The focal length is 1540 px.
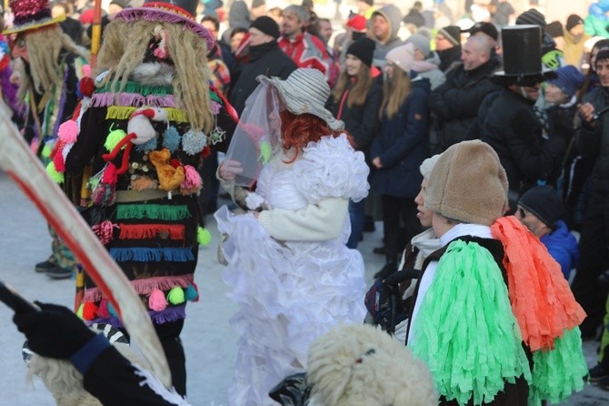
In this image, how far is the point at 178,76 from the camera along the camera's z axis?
24.6ft

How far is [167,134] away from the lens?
7468 mm

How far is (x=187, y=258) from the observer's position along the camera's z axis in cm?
774

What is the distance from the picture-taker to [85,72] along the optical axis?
37.8 ft

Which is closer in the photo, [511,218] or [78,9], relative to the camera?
[511,218]

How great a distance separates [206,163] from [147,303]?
327 inches

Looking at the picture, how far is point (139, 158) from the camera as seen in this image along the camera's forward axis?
24.5 ft

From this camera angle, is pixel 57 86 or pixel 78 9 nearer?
pixel 57 86

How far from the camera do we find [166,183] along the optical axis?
7.44m

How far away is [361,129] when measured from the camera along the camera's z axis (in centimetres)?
1385

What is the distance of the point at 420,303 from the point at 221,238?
2104mm

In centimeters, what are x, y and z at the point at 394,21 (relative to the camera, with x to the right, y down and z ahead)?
(101, -202, 1710)

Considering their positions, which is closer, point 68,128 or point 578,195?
point 68,128

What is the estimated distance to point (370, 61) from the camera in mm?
14002

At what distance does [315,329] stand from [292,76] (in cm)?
138

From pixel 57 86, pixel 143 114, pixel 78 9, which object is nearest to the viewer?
pixel 143 114

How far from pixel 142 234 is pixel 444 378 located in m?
2.73

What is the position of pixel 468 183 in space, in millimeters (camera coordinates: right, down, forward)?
(575, -69, 5388)

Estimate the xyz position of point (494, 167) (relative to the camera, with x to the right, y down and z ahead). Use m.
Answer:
(0.68, -0.13, 5.46)

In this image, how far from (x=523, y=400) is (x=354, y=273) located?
7.30 ft

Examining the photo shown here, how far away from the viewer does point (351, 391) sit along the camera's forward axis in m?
3.16

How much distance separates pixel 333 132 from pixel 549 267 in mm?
2160

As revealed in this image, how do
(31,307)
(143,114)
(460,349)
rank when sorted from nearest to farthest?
(31,307)
(460,349)
(143,114)
